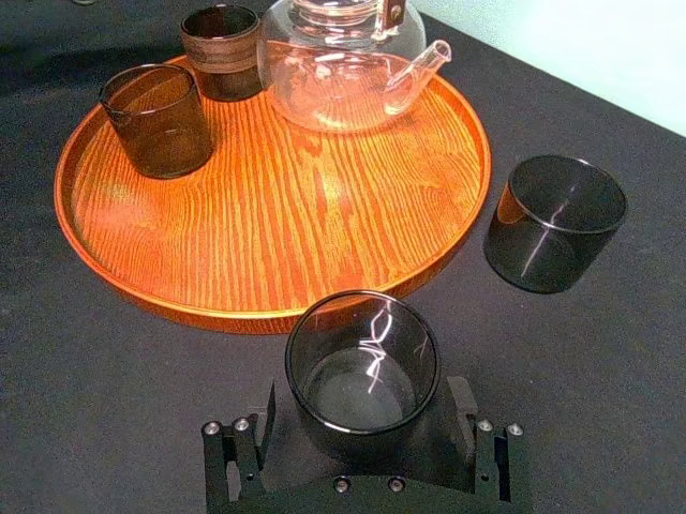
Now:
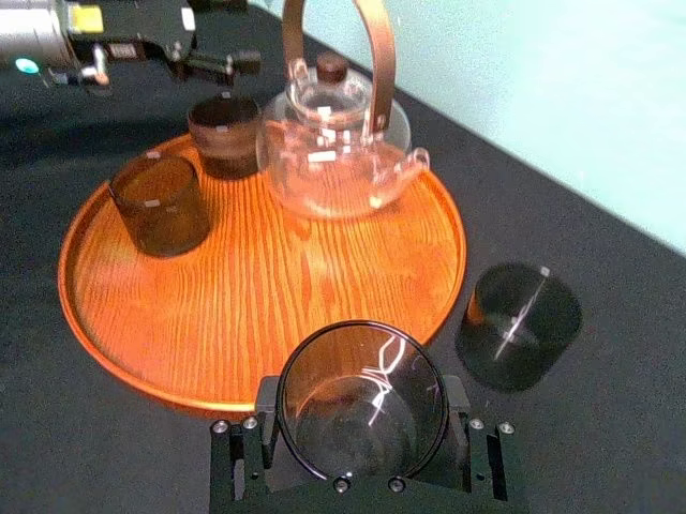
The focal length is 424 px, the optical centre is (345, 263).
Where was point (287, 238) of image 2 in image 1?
[297, 154]
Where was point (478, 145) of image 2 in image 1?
[495, 56]
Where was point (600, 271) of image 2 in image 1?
[636, 174]
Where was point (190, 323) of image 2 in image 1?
[199, 241]
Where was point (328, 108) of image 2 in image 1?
[335, 4]
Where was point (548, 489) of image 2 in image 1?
[592, 386]
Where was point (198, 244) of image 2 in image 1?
[202, 164]
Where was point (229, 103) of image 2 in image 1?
[225, 12]
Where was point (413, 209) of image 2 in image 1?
[429, 120]
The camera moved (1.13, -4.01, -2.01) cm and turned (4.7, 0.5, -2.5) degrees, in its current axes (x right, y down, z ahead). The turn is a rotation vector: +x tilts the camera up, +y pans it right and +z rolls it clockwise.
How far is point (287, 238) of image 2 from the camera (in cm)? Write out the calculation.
Match in image 1: (297, 154)
Lens distortion: small
With the camera's turn undone = (297, 154) rotated by (-4.7, -0.5, 2.5) degrees = (298, 188)
Shift in y = 188 − 238 = -50 px
Pixels from centre = 188 − 263 = -75 px
Depth = (focal length × move down − pixels from centre × move ahead) ÷ shift = (424 × (-4.01) − (-75) × (-2.01)) ÷ (-50) = (-1700.24 − 150.75) ÷ (-50) = -1850.99 ÷ (-50) = 37.0 cm
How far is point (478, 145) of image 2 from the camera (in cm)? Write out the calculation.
Match in image 1: (495, 56)
Lens distortion: small
With the camera's turn undone = (495, 56) rotated by (-4.7, -0.5, 2.5) degrees = (494, 104)
Shift in y = 104 − 145 = -41 px
Pixels from centre = 104 − 263 = -159 px
Depth = (focal length × move down − pixels from centre × move ahead) ÷ shift = (424 × (-4.01) − (-159) × (-2.01)) ÷ (-41) = (-1700.24 − 319.59) ÷ (-41) = -2019.83 ÷ (-41) = 49.3 cm
